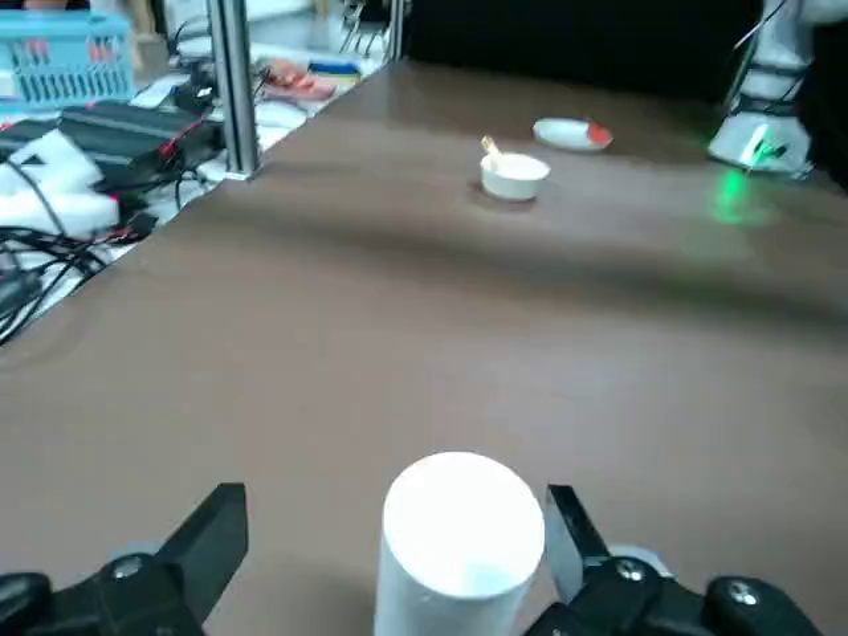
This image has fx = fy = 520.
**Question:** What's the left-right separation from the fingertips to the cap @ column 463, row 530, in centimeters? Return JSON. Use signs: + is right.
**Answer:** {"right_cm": 2.1}

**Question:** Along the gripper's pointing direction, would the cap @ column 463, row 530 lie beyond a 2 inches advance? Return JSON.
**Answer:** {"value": false}

